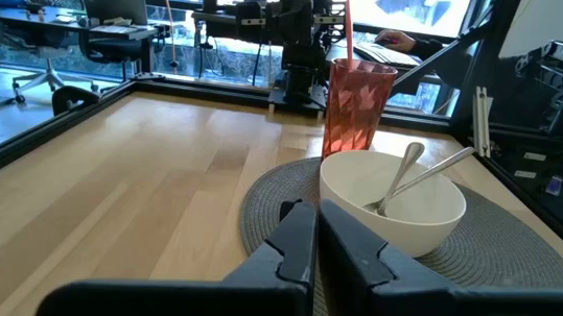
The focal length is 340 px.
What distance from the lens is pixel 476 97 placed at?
66.9 cm

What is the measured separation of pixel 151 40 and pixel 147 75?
1340 mm

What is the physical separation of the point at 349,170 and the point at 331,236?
0.36 m

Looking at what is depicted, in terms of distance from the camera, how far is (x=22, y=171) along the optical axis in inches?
16.09

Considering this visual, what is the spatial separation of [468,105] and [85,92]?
73.6 centimetres

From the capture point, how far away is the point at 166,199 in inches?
15.57

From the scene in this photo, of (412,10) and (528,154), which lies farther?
(412,10)

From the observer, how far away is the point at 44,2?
2268mm

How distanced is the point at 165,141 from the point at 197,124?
88mm

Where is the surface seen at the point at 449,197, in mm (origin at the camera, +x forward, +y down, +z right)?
(381, 44, 188)

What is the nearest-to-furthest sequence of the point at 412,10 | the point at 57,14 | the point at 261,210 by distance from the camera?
the point at 261,210
the point at 57,14
the point at 412,10

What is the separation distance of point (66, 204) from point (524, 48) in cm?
79.5

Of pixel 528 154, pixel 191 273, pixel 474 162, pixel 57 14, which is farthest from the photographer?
pixel 57 14

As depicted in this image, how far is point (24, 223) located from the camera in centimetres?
32.7

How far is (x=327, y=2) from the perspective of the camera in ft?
2.08

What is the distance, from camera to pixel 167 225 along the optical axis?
0.35m

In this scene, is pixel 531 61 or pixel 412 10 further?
pixel 412 10

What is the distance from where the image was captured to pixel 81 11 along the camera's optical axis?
203.4cm

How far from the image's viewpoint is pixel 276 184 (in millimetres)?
459

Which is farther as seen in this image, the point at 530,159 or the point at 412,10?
the point at 412,10

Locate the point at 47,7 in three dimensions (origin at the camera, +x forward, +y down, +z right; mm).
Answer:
(2059, -944, -1471)

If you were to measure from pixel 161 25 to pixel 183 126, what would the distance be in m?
1.72

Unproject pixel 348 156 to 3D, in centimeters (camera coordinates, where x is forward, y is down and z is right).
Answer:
(43.6, -0.1, 8.5)
